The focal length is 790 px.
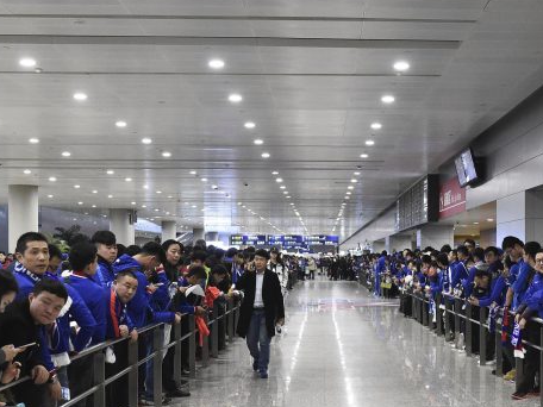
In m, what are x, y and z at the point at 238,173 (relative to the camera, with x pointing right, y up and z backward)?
(-1.04, 0.98, -26.67)

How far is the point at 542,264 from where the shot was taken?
27.0 feet

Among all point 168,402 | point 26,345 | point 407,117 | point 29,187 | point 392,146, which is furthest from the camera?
point 29,187

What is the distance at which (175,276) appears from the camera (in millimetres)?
10424

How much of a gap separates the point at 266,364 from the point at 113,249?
3277 mm

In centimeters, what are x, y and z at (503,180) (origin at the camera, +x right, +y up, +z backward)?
(519, 53, -1745)

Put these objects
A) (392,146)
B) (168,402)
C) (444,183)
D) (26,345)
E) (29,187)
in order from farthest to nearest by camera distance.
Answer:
(29,187), (444,183), (392,146), (168,402), (26,345)

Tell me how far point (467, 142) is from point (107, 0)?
12794mm

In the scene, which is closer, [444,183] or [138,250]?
[138,250]

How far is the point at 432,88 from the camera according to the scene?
44.5 ft

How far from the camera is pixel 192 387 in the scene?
33.0ft

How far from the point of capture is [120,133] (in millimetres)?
18813

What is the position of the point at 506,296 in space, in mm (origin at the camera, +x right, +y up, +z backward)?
(3008, -1190, -9872)

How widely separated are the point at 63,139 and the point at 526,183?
10.9 m

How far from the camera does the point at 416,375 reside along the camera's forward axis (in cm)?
1060

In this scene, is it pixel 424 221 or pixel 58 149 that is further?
pixel 424 221

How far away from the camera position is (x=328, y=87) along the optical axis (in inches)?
531

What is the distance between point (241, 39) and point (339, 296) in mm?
22896

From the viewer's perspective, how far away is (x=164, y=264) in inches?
393

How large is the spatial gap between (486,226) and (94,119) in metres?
18.6

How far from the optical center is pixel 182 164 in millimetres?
24641

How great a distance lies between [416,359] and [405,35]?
507cm

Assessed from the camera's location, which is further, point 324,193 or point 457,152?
point 324,193
